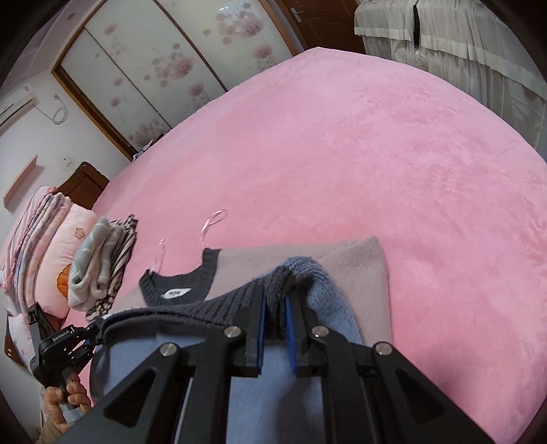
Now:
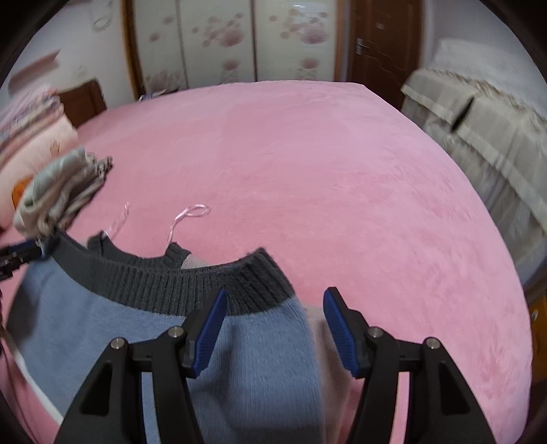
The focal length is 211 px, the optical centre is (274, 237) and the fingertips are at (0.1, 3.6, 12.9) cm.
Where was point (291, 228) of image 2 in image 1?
[295, 192]
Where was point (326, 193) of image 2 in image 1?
[315, 151]
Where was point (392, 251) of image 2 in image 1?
[388, 170]
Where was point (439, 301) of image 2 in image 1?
[452, 195]
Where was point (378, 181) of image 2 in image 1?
[356, 121]
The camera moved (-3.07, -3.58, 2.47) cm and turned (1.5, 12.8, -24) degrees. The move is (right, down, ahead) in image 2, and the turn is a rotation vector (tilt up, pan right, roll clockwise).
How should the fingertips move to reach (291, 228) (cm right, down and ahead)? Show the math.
Match in image 1: (295, 192)
Lens distortion: small
With the camera's turn undone = (295, 192) rotated by (-1.5, -12.8, 24) degrees = (264, 200)
Parallax in y = 200 - 228 = -28 px
Pixels from centre = 200 - 237 = -37 px
Depth = (focal length * move down - pixels from centre * move ahead) / parallax = (211 * (-3.58) - (-37) * 2.47) / (-28) = (-755.38 - (-91.39)) / (-28) = -663.99 / (-28) = 23.7 cm
Right of the camera = (x - centre x) * depth / focal length = (291 - 274) * 23.7 / 211 = 1.9 cm
Down from the camera = (y - centre y) * depth / focal length = (228 - 237) * 23.7 / 211 = -1.0 cm
Offset = (right, down, depth) - fingertips = (1.9, -1.0, 23.7) - (0.1, 3.6, 12.9) = (1.8, -4.6, 10.8) cm
Between the fingers? no
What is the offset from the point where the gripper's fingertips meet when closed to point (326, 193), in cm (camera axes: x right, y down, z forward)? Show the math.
Match in image 1: (315, 151)
Lens distortion: too large to triangulate
Depth by eye ≈ 26.9 cm
Right of the camera ≈ 6.9 cm
Down from the camera ≈ -5.8 cm
Offset = (right, down, depth) - fingertips = (6.9, -5.8, 26.9) - (0.1, 3.6, 12.9) = (6.8, -9.4, 14.0) cm
Between the fingers? no
